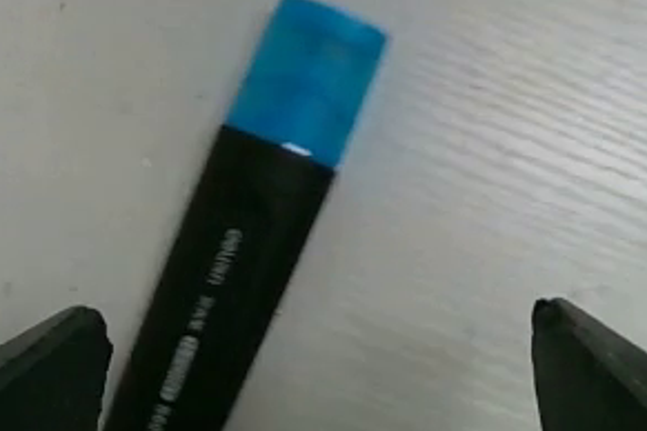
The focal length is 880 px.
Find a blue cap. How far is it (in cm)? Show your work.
Position in the image: (316, 56)
Opposite edges: (281, 145), (336, 9)
Apparent span = √((336 - 281)² + (145 - 9)²) = 147 px
Physical span ≈ 3.1 cm
Depth = focal length · physical span / apparent span = 880 · 3.1 / 147 = 18.6 cm
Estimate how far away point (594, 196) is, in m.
0.198
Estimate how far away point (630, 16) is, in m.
0.202
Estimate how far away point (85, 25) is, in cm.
20.2
